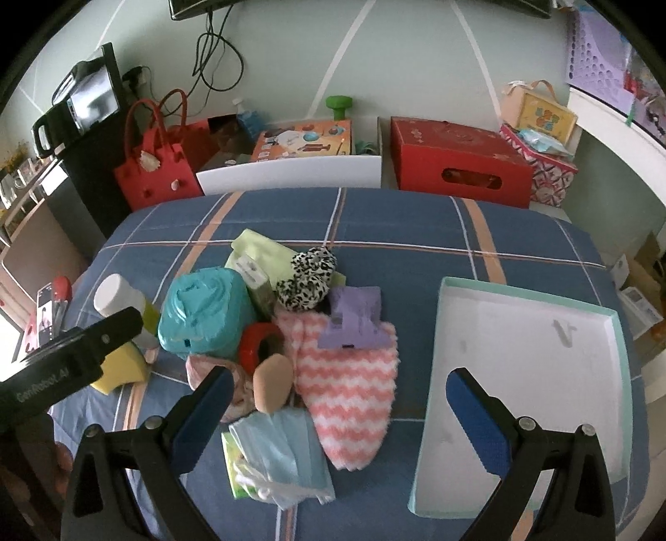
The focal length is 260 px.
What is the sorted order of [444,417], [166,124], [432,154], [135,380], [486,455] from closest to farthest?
[486,455] → [444,417] → [135,380] → [432,154] → [166,124]

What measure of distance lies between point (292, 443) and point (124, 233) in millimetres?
576

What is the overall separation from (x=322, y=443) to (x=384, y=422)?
0.176 feet

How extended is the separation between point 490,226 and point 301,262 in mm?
303

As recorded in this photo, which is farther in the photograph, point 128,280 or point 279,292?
point 128,280

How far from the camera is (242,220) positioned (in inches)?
15.32

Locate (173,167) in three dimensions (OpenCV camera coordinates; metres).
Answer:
(-0.390, -0.302, 0.462)

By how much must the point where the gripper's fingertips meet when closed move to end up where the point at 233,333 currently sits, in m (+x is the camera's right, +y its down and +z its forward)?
(-0.083, -0.005, 0.059)

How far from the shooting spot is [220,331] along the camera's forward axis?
182mm

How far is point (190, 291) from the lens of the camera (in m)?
0.201

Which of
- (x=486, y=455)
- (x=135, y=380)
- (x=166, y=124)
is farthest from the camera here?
(x=166, y=124)

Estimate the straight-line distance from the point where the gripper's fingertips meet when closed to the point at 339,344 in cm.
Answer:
8.4

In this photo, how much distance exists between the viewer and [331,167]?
44.2 centimetres

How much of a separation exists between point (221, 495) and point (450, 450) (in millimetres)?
216

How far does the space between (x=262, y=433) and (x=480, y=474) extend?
198mm

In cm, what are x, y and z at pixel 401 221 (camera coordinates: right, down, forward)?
(9.5, -10.7, 36.1)

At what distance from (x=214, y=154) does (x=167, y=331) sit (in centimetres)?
55.1

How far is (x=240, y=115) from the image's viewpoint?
56.6 cm

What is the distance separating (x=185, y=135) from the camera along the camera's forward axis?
43.0 cm

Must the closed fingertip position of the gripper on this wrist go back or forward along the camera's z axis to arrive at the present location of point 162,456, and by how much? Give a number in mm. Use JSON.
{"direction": "back", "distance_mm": 82}

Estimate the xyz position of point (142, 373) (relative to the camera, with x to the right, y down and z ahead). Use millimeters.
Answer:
(-234, 96, 232)

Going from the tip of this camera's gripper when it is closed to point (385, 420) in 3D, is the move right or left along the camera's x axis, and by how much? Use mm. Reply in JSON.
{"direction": "right", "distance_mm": 39}

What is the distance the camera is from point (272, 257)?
32.0 centimetres

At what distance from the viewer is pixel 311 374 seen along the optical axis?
0.719 ft

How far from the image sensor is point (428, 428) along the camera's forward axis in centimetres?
19.7

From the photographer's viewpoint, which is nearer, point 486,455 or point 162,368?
point 486,455

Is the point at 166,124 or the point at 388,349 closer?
the point at 388,349
